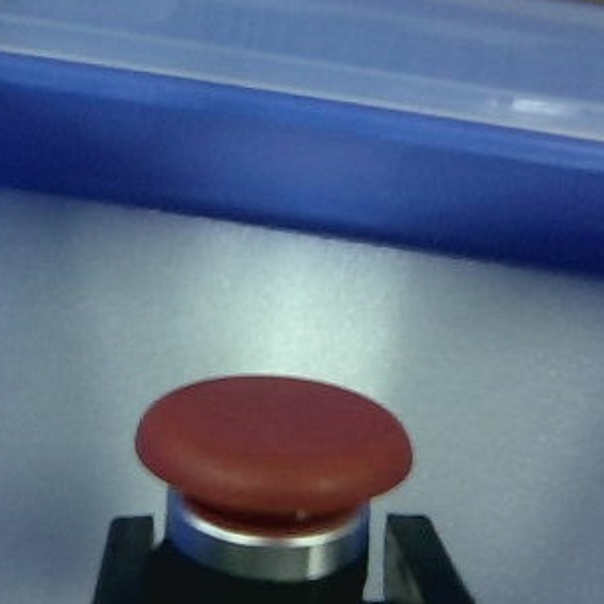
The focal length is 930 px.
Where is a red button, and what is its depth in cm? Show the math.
Pixel: (270, 453)
Edge pixels: (140, 455), (411, 455)
Apparent size = 411 - 140 = 271 px
Actual size ≈ 3.9 cm
Depth = focal length · actual size / apparent size = 930 · 3.9 / 271 = 13.4 cm
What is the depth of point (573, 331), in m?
0.192
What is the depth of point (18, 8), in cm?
15.0
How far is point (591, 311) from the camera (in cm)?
19.2
